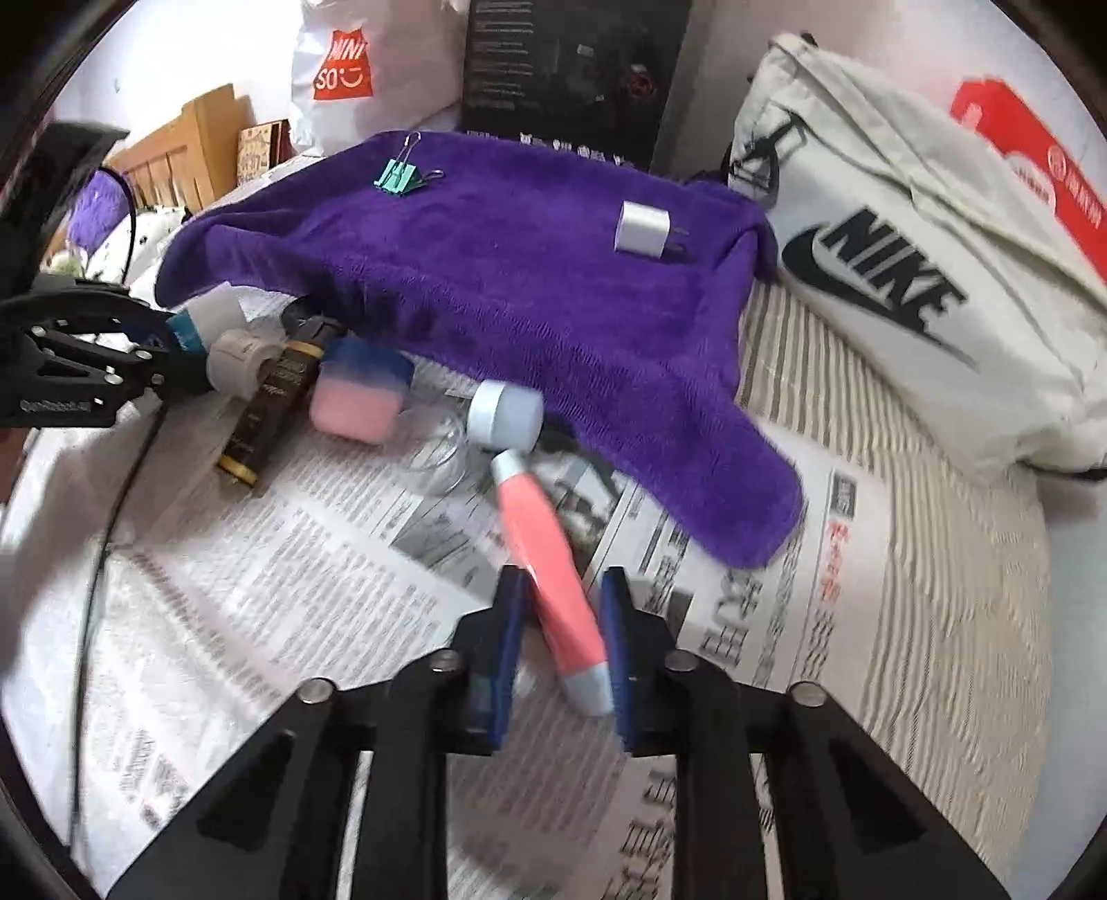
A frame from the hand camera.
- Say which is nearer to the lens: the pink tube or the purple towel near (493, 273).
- the pink tube
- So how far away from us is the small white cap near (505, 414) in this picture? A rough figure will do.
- 14 cm
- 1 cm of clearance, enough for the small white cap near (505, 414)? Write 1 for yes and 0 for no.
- 0
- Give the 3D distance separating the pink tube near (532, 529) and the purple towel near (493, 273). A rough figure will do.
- 15 cm
